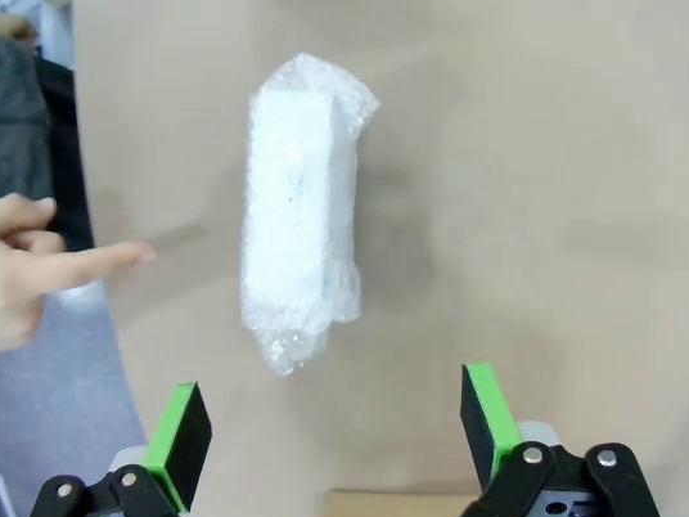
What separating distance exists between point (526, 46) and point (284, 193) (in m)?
0.211

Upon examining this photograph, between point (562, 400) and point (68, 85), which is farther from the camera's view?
point (68, 85)

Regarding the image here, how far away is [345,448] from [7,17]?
78.4 cm

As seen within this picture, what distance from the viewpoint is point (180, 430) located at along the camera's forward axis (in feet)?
0.386

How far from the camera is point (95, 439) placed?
1.525 m

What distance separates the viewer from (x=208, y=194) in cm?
35.1

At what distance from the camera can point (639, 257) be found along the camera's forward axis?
30.8 centimetres

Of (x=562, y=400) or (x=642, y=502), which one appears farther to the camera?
(x=562, y=400)

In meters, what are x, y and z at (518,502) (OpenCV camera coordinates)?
(0.035, 0.049, 0.080)

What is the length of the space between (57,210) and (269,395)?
389 mm

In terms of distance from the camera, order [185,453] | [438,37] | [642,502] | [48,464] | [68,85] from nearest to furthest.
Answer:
[642,502], [185,453], [438,37], [68,85], [48,464]

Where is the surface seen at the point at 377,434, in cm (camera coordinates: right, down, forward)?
(2.7, 13.9, 35.3)

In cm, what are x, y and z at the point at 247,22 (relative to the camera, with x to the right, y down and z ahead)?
(-7.5, -18.6, 33.1)

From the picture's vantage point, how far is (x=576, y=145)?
30.7 centimetres

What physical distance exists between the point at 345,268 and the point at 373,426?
14.0 centimetres

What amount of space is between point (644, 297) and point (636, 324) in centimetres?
2.2

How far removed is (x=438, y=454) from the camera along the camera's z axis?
0.348 m

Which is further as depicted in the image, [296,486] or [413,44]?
[296,486]

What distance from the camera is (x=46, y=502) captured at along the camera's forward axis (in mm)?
81

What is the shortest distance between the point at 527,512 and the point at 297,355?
0.659ft

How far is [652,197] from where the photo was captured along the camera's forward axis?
30.2cm

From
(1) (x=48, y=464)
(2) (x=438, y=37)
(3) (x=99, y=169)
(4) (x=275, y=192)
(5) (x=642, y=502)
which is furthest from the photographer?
(1) (x=48, y=464)

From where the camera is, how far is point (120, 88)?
35.2 centimetres
